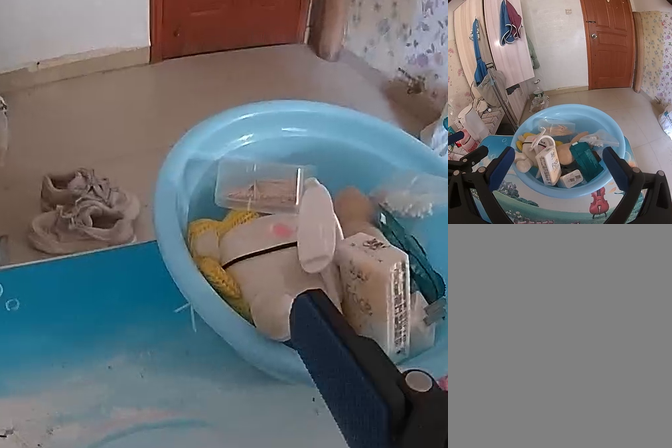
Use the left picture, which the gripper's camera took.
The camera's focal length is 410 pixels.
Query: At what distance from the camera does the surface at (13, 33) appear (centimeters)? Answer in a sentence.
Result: It's about 124.5 cm away.
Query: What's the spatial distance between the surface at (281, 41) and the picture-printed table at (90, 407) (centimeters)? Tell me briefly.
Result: Somewhere around 205.2 cm.
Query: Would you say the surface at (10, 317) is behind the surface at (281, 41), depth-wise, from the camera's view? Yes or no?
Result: no
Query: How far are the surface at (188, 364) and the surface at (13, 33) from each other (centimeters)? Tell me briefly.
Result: Straight line: 146.4 cm.
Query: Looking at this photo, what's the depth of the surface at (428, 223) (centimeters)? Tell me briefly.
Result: 31.4 cm or so.
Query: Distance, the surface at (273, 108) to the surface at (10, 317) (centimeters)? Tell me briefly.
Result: Just about 26.7 cm.
